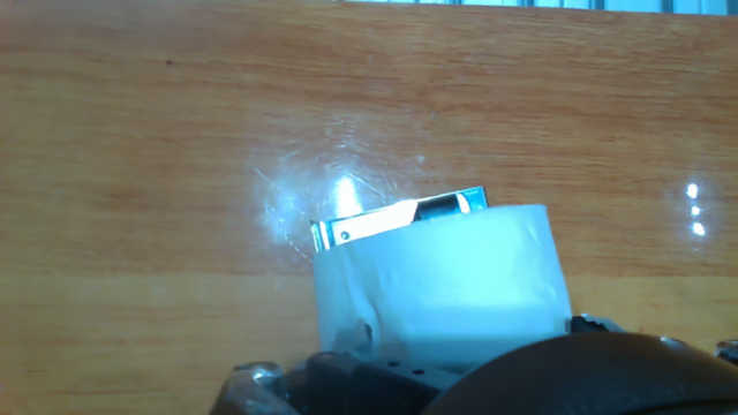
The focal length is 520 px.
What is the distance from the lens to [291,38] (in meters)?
0.310

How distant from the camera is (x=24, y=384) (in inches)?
10.92

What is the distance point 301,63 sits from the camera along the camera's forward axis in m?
0.308

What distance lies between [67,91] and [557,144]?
0.285 metres

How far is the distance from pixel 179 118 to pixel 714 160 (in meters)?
0.318

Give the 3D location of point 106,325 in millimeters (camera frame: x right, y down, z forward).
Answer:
(-146, 62, 284)

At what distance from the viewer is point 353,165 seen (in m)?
0.302

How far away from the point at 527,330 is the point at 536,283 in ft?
0.057

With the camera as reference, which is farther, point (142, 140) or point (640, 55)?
point (640, 55)

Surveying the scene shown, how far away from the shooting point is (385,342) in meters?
0.203

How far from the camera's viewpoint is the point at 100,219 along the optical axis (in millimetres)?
290

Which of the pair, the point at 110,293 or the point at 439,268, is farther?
the point at 110,293

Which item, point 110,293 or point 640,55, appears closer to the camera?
point 110,293

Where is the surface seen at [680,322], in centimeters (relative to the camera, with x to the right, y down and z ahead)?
(17.6, 6.4, 30.3)

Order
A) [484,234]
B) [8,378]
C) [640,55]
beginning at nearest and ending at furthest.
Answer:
[484,234] < [8,378] < [640,55]

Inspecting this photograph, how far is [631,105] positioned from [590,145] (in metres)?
0.037

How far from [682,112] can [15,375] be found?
1.339 feet

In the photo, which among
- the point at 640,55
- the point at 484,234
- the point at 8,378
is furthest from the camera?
the point at 640,55

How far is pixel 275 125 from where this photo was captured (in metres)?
0.302

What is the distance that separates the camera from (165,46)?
0.304 meters

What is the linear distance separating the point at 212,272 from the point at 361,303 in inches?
4.42

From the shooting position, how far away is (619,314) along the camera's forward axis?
30.1 cm

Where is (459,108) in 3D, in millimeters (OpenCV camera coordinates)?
(49, -61, 310)
